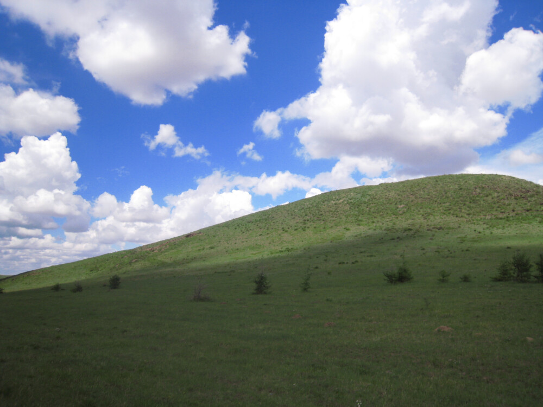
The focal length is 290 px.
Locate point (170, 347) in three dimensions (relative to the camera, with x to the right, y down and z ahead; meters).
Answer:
(-4.89, 6.95, 14.21)

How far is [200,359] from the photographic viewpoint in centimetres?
1253

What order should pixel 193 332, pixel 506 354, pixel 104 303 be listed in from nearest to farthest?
pixel 506 354 → pixel 193 332 → pixel 104 303

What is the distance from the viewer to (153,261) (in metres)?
75.8

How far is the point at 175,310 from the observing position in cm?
2388

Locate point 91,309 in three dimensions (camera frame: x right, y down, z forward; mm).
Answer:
(-15152, 8890, 24797)

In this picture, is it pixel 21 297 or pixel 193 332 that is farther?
pixel 21 297

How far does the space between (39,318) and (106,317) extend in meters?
4.37

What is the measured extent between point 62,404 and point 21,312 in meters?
21.3

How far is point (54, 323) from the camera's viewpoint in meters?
19.0

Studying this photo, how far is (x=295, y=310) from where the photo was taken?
22297 mm

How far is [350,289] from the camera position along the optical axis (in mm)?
28953

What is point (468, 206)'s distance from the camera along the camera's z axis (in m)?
70.0

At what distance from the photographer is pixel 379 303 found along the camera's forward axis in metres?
22.4

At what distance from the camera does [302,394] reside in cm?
917

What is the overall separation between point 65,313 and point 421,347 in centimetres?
2467

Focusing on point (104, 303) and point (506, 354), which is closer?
point (506, 354)

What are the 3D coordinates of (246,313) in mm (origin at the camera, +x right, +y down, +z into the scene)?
(-1875, 8346, 22359)

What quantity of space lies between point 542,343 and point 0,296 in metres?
53.4

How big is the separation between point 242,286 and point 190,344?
22133 mm

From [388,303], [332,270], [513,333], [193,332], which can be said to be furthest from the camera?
[332,270]

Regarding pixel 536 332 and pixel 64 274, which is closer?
pixel 536 332

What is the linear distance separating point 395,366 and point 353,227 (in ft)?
201
